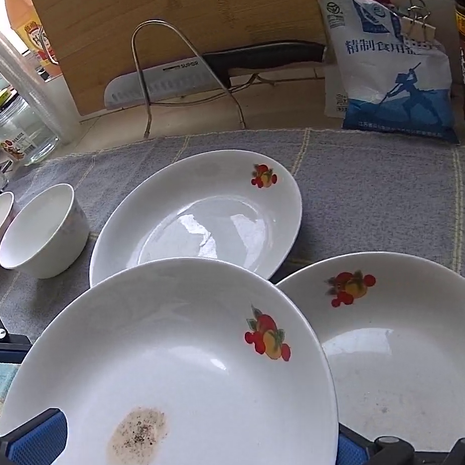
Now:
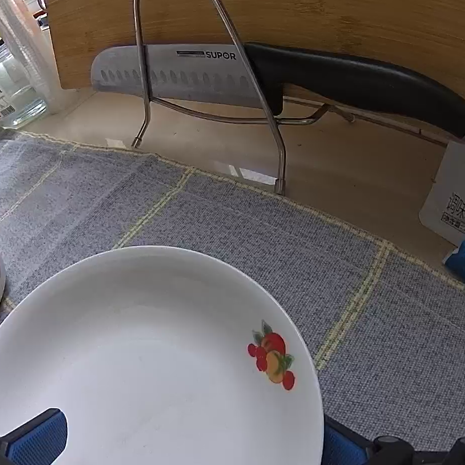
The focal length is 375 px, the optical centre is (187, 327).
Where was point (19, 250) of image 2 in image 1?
[88, 211]
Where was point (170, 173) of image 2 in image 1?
[176, 142]
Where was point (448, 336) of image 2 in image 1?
[353, 151]
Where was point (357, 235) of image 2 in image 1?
[291, 131]
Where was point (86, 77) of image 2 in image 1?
[100, 102]
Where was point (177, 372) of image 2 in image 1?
[219, 210]
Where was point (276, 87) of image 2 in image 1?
[225, 73]
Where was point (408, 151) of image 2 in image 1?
[311, 87]
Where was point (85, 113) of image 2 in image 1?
[95, 134]
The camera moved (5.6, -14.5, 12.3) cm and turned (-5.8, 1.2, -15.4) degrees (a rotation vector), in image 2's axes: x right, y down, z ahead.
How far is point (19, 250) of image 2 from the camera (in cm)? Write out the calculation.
In image 1: (88, 211)
Lens distortion: too large to triangulate
Depth by eye ≈ 28.0 cm
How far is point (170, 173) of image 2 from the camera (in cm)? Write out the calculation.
In image 1: (176, 142)
Lens distortion: too large to triangulate
Depth by eye ≈ 26.3 cm
